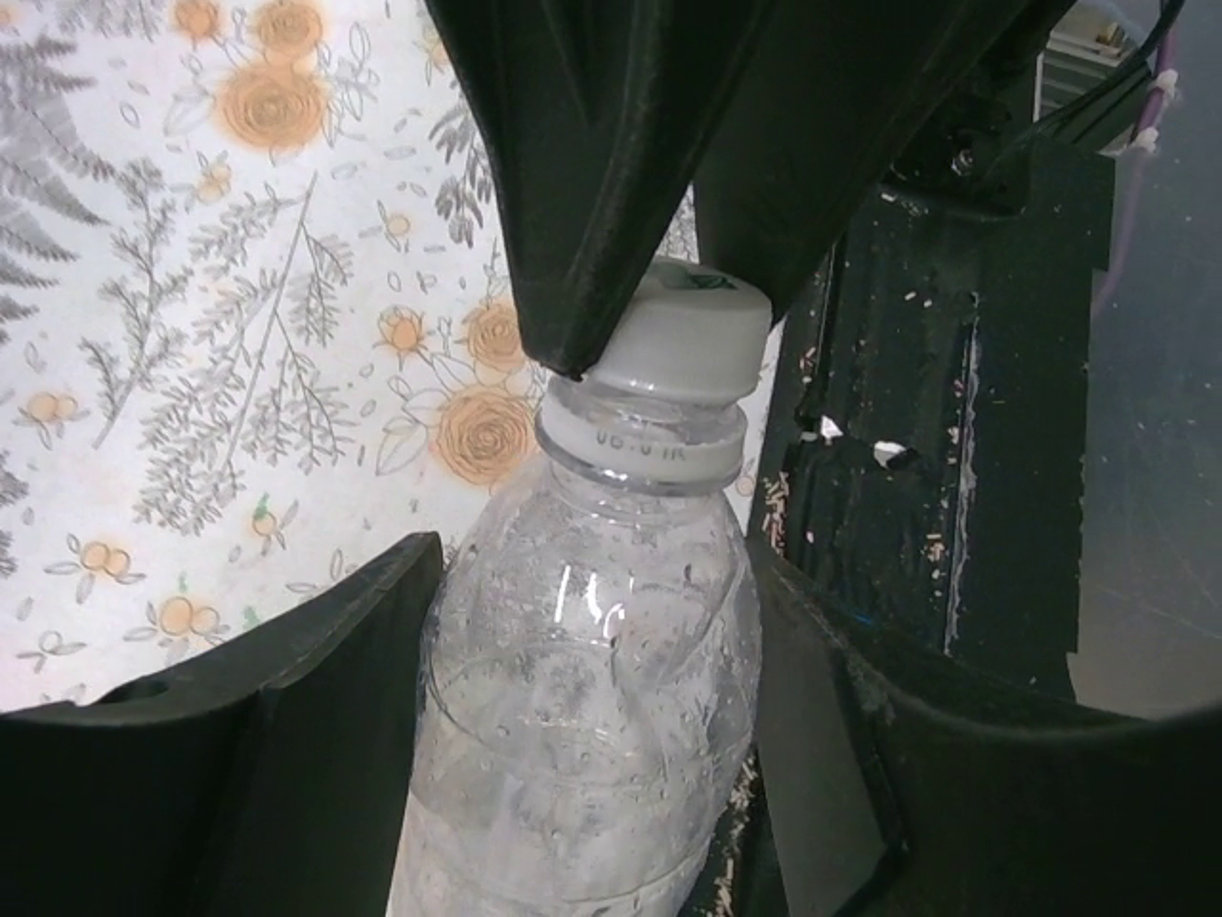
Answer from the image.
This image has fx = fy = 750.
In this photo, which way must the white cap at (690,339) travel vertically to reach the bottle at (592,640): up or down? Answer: down
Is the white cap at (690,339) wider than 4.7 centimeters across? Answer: no
